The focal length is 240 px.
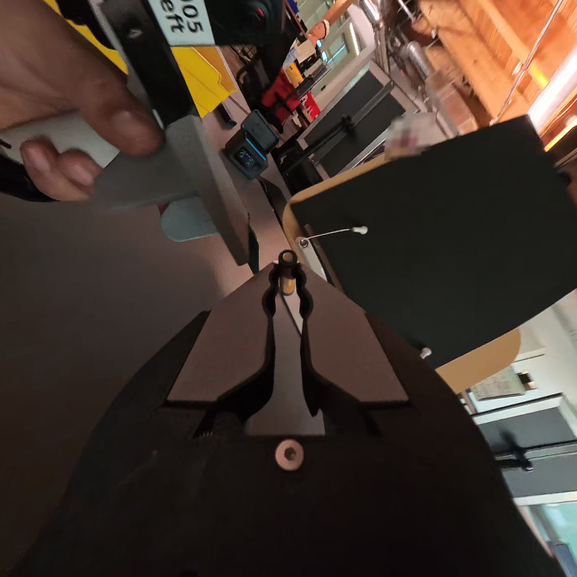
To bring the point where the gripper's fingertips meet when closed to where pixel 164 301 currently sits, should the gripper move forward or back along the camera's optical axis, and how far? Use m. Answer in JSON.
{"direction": "forward", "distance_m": 0.069}

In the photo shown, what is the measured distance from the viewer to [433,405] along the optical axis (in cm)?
6.3

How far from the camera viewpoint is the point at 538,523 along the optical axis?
11.824ft

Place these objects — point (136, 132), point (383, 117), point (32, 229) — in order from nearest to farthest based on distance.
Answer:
point (136, 132) < point (32, 229) < point (383, 117)

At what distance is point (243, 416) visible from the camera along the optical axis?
2.80 inches

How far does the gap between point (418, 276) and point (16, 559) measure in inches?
15.89

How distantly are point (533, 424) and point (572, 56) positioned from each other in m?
3.091

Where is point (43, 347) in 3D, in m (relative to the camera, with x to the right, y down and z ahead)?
(-0.145, 0.035, 0.143)

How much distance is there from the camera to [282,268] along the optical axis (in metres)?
0.131

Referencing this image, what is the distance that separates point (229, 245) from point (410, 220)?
32.1cm

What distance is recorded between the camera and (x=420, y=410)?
62mm

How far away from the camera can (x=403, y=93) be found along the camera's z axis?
0.680m

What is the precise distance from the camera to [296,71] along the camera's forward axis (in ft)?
8.704

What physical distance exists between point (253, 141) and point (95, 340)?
0.445 metres

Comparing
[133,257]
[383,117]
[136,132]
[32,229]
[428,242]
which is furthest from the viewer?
[383,117]

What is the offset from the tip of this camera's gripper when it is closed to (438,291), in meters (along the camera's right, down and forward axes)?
(0.210, 0.018, 0.184)

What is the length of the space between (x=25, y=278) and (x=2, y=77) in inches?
4.10

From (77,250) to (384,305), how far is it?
0.330 metres

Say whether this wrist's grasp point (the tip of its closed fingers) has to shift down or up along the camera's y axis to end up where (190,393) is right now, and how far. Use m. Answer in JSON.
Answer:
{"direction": "down", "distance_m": 0.042}

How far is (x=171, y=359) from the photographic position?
7.5 centimetres

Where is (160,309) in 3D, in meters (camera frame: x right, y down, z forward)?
(-0.114, 0.019, 0.215)

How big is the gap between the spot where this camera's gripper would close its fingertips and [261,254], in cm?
26.3

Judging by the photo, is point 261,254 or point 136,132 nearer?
point 136,132

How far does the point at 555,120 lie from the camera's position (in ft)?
9.311

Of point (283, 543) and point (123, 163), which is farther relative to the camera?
point (123, 163)

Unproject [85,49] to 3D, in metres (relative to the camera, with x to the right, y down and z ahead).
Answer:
(-0.085, -0.100, 0.101)

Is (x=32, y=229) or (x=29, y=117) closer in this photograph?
(x=29, y=117)
